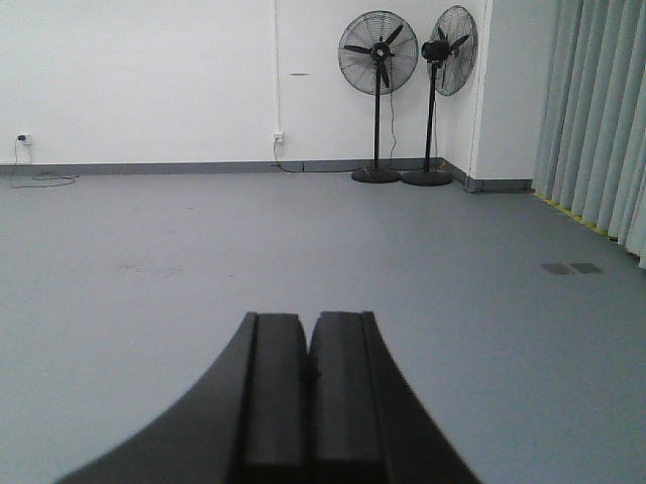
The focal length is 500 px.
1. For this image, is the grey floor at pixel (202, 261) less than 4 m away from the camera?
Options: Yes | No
Yes
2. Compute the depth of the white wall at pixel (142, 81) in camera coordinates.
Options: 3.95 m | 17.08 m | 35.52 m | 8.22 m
3.95 m
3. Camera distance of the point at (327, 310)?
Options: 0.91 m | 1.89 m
1.89 m
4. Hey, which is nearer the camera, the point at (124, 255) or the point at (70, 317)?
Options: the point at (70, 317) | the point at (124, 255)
the point at (70, 317)
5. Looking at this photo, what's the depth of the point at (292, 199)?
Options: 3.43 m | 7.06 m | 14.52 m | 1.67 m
3.43 m
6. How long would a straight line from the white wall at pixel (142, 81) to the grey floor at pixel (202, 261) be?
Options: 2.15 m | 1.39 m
2.15 m
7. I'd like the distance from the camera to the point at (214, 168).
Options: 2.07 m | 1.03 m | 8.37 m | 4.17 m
4.17 m
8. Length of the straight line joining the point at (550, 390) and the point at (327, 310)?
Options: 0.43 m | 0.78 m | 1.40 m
0.78 m
